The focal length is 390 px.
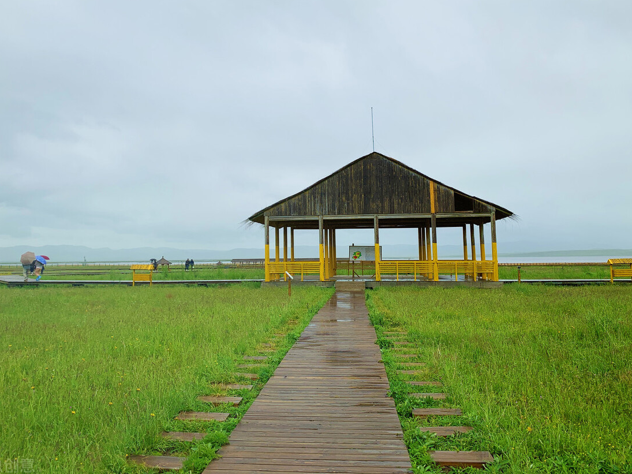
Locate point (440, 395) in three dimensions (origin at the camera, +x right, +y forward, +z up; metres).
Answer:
(1.52, 4.84, -1.95)

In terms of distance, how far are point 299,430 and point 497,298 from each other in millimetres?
12768

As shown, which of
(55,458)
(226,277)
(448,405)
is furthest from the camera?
(226,277)

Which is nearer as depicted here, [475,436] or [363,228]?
[475,436]

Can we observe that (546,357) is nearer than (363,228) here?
Yes

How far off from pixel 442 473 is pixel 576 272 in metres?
31.3

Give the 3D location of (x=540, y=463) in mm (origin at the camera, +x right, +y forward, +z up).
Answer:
(1850, 3252, -1870)

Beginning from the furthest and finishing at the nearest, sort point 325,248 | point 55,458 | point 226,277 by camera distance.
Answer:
point 226,277 → point 325,248 → point 55,458

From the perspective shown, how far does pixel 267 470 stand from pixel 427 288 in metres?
16.5

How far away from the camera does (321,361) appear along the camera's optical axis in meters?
6.50

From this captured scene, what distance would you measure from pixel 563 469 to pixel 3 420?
218 inches

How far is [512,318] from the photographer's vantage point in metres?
10.00

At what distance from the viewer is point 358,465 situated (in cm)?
324

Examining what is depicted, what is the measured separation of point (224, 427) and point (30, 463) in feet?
5.29

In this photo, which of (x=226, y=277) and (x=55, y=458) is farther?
(x=226, y=277)

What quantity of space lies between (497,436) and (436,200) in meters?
18.1

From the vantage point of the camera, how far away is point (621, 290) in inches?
662

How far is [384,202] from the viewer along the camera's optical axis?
2094 cm

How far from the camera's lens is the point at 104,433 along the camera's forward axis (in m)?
3.92

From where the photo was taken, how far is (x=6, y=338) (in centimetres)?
868

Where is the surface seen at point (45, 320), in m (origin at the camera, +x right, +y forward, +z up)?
(-7.69, 11.23, -2.39)

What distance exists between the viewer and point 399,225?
87.9 feet

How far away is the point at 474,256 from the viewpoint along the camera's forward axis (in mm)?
24254
